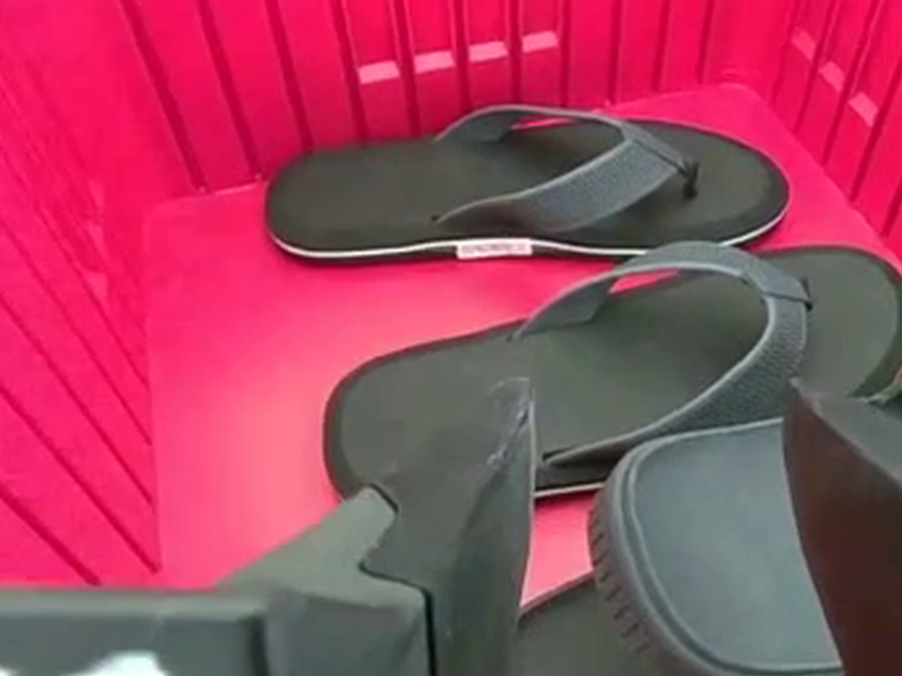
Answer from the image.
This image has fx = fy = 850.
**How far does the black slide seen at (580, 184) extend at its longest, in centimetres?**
Maybe 29.1 centimetres.

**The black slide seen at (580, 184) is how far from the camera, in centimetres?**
That's 42.7 centimetres.

